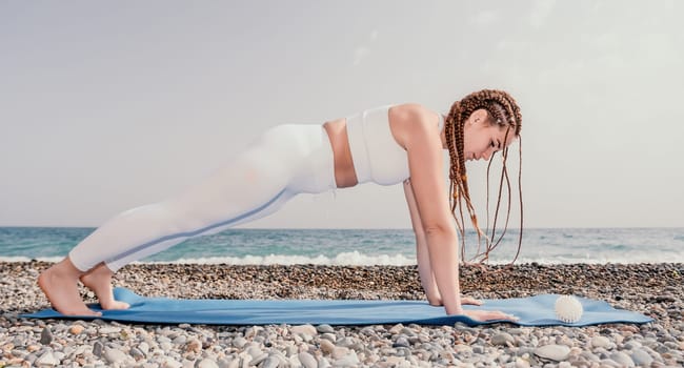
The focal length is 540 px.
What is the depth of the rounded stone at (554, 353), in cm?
228.9
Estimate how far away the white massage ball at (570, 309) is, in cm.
298.0
